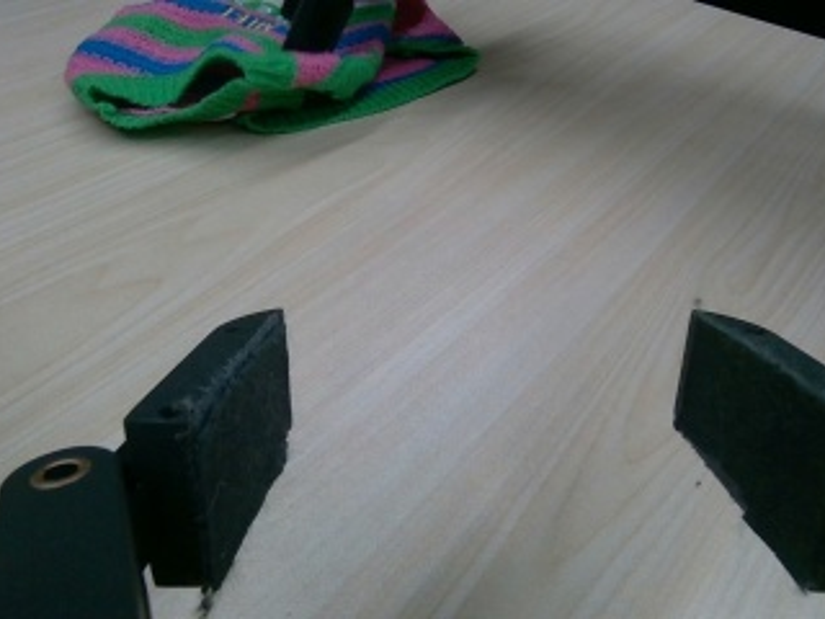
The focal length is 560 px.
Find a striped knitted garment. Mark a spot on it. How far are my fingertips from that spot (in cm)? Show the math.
Where the fingertips would meet: at (483, 346), depth ~ 11.4 cm
Striped knitted garment: at (264, 83), depth ~ 26.0 cm
Ahead = object depth - fingertip depth = 26.0 - 11.4 = 14.6 cm
Right of the fingertips ~ -9.0 cm
Down from the fingertips ~ -11.3 cm
Total distance = sqrt(ahead**2 + right**2 + down**2) = sqrt(14.6**2 + (-9.0)**2 + (-11.3)**2) = 20.5 cm
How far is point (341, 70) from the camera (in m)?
0.28
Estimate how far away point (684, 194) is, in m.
0.26
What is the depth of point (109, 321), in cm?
19.6
